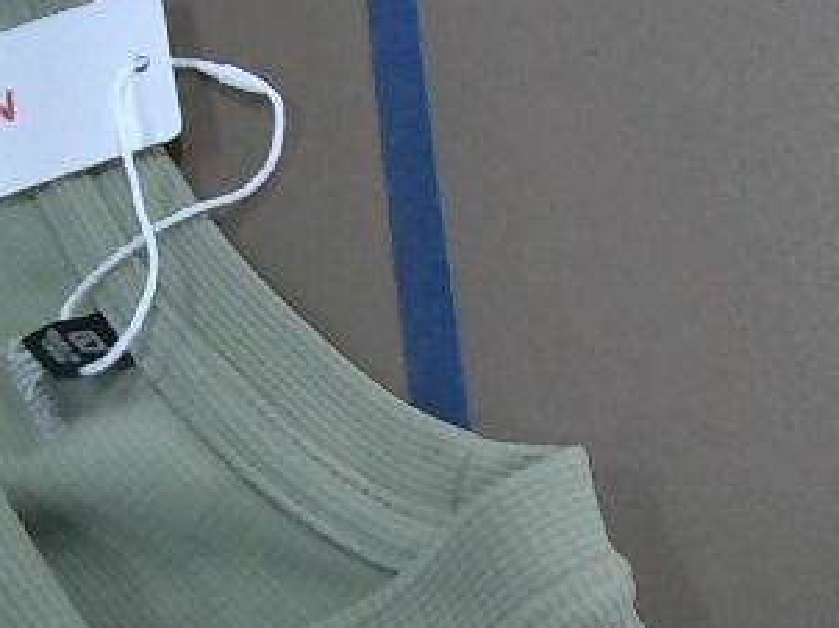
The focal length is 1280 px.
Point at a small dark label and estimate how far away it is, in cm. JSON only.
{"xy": [62, 343], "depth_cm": 23.2}
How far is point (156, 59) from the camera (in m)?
0.257
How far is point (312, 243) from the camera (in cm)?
23.9
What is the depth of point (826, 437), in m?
0.208
